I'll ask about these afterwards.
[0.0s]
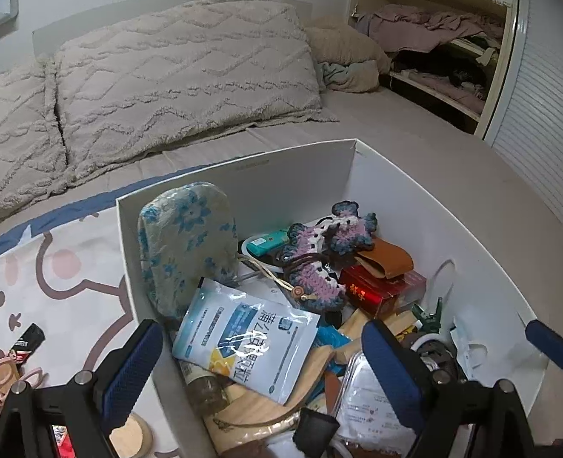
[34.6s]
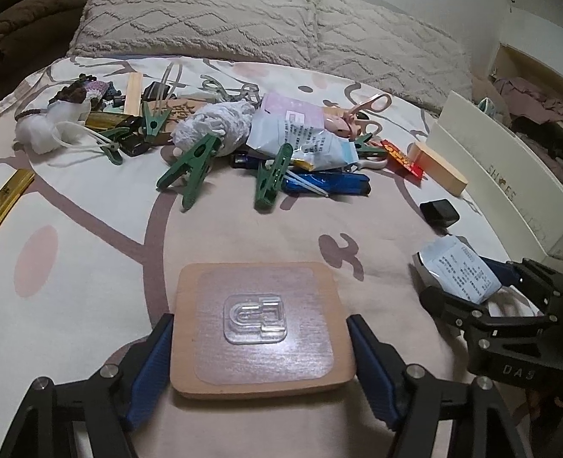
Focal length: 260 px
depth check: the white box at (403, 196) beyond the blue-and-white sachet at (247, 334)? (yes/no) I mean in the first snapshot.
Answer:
yes
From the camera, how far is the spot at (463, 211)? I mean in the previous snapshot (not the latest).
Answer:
17.0 inches
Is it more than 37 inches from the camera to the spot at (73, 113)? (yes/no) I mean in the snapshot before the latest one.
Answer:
no
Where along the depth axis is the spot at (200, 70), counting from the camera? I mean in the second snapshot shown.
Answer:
14.2 inches
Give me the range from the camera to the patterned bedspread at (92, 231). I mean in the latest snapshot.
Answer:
4.8 inches
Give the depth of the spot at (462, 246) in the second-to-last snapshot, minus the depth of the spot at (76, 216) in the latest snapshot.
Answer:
3.0 inches
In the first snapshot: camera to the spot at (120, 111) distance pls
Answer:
16.7 inches
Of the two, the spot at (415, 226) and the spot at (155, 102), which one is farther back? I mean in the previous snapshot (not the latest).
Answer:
the spot at (155, 102)
